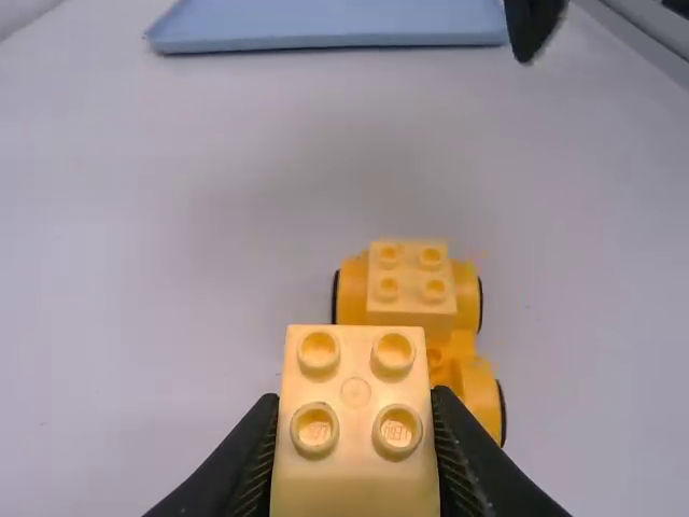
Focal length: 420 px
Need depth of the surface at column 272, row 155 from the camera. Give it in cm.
About 29.4 cm.
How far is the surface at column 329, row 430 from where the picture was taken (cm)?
About 8.5 cm.
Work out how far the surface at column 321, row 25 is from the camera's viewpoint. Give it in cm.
About 46.5 cm.
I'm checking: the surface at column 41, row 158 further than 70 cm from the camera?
No.
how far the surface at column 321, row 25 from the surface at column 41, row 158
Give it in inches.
About 12.4 in.
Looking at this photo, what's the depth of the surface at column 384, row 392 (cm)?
About 8.9 cm.
